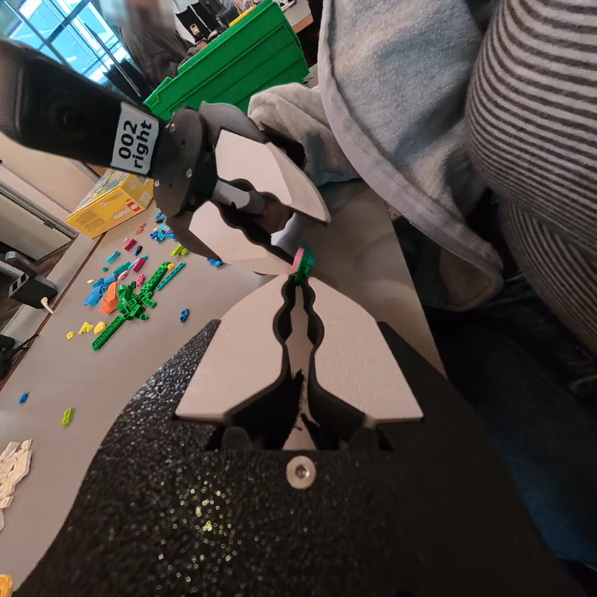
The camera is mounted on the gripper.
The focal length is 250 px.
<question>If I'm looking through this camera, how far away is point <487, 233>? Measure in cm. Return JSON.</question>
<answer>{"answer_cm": 21.3}</answer>
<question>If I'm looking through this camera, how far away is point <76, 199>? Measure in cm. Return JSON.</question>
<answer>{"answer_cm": 391.9}</answer>
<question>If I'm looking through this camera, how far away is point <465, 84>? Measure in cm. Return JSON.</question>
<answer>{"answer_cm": 14.9}</answer>
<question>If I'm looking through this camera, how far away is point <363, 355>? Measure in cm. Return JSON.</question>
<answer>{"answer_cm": 8.1}</answer>
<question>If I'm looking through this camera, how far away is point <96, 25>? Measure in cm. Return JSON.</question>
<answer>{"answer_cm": 399.2}</answer>
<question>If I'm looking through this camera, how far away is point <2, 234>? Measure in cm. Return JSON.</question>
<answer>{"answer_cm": 359.2}</answer>
